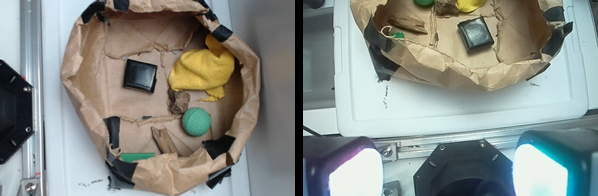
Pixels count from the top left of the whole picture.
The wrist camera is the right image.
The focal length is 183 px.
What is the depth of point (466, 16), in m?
0.290
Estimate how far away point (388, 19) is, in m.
0.285
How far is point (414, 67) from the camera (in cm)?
18.2
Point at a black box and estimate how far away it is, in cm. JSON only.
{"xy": [476, 33], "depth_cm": 26.6}
